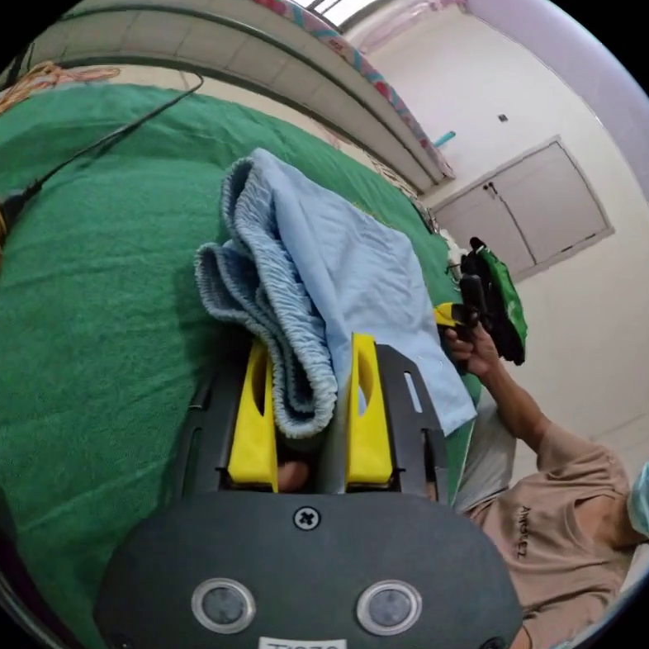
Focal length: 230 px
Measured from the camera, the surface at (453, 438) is 0.386 metres away.
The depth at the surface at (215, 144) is 0.266 metres.
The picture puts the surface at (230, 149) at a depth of 0.286 metres.
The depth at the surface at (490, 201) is 2.205 metres.
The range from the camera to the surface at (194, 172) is 0.236 metres.
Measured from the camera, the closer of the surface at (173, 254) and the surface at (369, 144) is the surface at (173, 254).
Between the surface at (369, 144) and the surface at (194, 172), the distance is 1.905 metres.
